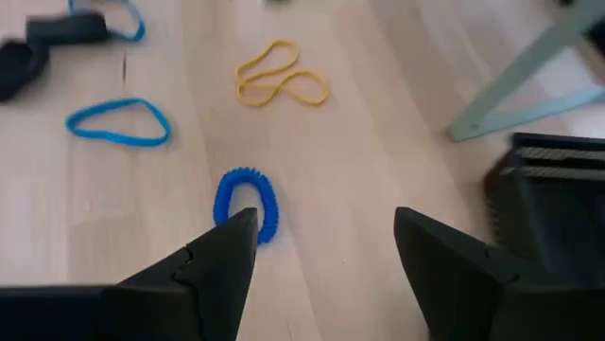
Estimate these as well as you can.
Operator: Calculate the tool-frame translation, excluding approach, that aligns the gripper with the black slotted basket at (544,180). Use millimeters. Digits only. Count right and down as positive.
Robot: 189, 41
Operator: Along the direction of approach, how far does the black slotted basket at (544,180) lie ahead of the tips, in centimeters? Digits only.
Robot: 13.6
